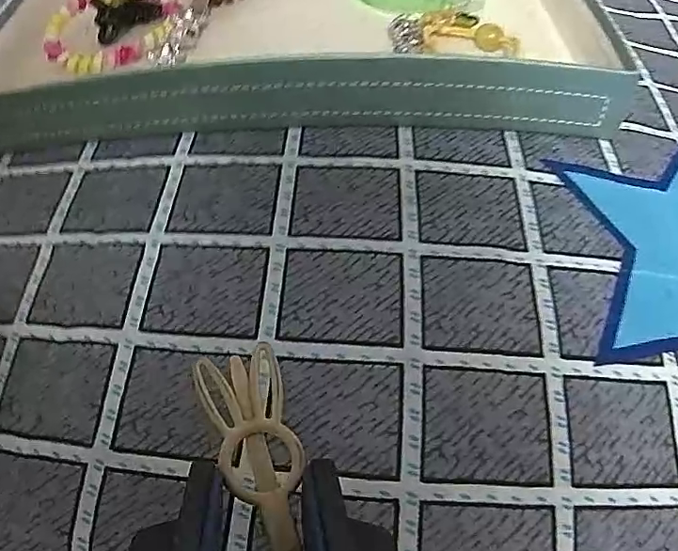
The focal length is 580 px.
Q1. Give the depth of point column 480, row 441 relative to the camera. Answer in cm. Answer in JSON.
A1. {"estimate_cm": 15.0}

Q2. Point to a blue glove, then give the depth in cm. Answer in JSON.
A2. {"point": null, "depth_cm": null}

